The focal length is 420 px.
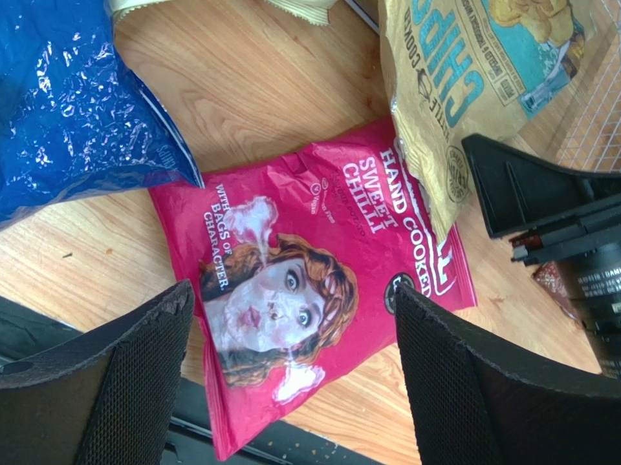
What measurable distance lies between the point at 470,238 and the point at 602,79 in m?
0.237

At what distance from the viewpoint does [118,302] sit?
0.277 m

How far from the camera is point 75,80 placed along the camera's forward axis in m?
0.180

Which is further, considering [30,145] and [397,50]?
[397,50]

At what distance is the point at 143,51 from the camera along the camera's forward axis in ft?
0.858

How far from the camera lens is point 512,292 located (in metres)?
0.464

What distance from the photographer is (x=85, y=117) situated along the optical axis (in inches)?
7.36

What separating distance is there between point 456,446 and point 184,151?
190 millimetres

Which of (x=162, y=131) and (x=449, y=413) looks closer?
(x=449, y=413)

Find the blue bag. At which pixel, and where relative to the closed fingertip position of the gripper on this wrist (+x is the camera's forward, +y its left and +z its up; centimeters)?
(41, 106), offset (3.2, 11.3, 7.6)

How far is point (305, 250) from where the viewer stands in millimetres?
287

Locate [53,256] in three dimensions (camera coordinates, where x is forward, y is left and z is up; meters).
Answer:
(0.255, 0.161, -0.015)

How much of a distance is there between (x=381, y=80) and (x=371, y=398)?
285mm

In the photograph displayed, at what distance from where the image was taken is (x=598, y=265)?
0.279 m

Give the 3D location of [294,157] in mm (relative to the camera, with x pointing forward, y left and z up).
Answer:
(286, 11, 51)

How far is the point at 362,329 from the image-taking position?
0.305 m

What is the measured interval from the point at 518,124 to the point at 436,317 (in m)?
0.304

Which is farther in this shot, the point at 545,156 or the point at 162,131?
the point at 545,156
